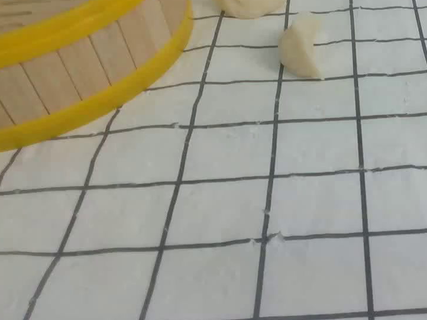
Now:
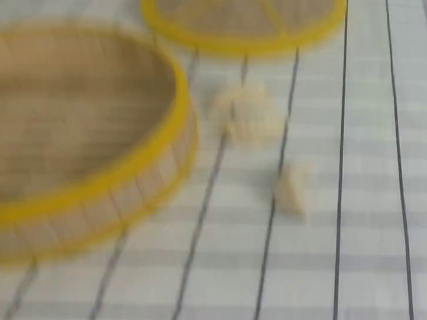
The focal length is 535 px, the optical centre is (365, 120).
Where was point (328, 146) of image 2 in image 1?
[335, 7]
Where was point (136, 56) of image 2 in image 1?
out of view
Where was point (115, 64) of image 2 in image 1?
out of view
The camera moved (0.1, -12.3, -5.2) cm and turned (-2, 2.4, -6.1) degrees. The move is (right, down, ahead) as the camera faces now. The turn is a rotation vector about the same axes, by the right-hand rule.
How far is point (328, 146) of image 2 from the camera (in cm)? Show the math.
In image 1: (335, 7)
Lens distortion: small
With the camera's turn undone = (335, 7) rotated by (2, -2.4, 6.1) degrees = (325, -17)
Disparity in y = -17 − 146 = -163 px
Pixels from centre = -17 − 120 = -137 px
Depth = (focal length × move down − pixels from centre × move ahead) / disparity = (535 × (-12.3) − (-137) × (-5.2)) / (-163) = (-6580.5 − 712.4) / (-163) = -7292.9 / (-163) = 44.7 cm
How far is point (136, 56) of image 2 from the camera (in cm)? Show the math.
In image 1: out of view, so can't triangulate
Depth by eye ≈ 45.9 cm
